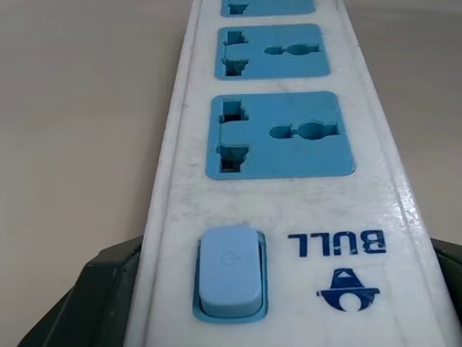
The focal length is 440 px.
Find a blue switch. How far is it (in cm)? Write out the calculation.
Position in the image: (231, 273)
Edge pixels: (197, 274), (261, 270)
Size in pixels = sqrt((261 - 197)^2 + (274 - 270)^2) = 64 px
Physical size: about 1.1 cm
Distance = focal length * physical size / size in pixels = 440 * 1.1 / 64 = 7.6 cm
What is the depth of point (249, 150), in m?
0.10
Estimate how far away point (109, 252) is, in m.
0.08
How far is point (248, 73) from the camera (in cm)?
12.0
